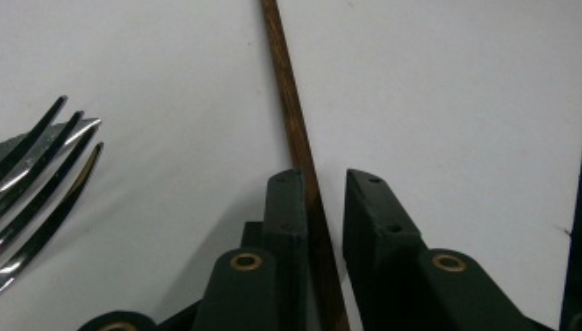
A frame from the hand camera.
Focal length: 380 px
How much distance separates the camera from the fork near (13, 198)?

about 4 in

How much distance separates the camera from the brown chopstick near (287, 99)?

about 5 in

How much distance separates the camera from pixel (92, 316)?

about 4 in

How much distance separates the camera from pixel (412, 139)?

about 5 in

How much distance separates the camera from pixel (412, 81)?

about 6 in

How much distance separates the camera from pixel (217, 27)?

about 6 in

